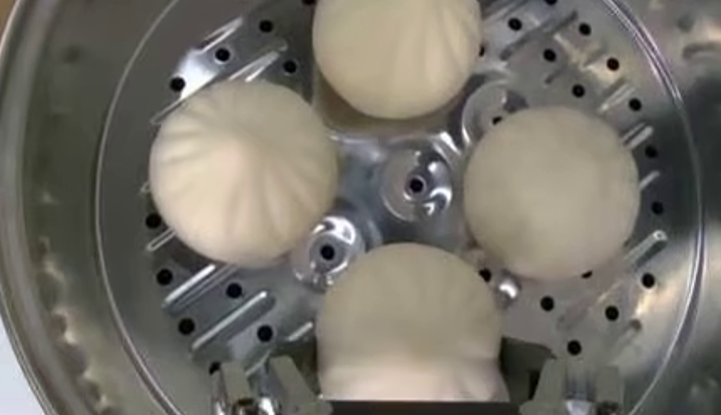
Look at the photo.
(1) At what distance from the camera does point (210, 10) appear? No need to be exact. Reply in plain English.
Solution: Measured from the camera, point (210, 10) is 26 centimeters away.
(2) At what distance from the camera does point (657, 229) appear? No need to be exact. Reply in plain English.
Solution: Measured from the camera, point (657, 229) is 25 centimeters away.
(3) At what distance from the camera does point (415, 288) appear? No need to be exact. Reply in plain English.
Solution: Measured from the camera, point (415, 288) is 23 centimeters away.
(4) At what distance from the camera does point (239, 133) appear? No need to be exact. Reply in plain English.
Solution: Measured from the camera, point (239, 133) is 21 centimeters away.
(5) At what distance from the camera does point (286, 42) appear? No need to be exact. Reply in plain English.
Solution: Measured from the camera, point (286, 42) is 26 centimeters away.
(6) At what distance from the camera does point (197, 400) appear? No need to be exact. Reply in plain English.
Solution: Measured from the camera, point (197, 400) is 23 centimeters away.
